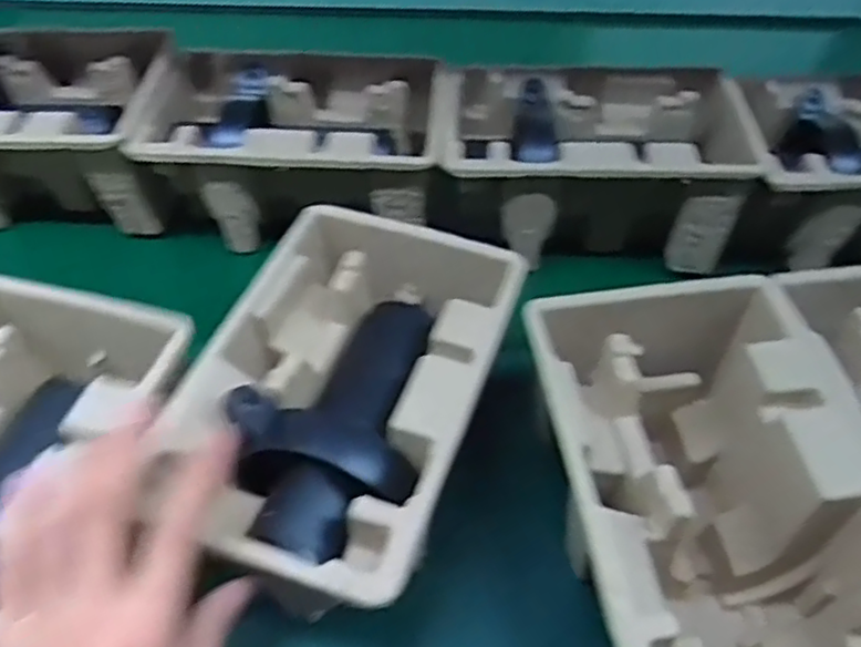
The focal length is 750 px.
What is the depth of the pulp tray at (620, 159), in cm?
58.3
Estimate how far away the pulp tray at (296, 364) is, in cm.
41.1
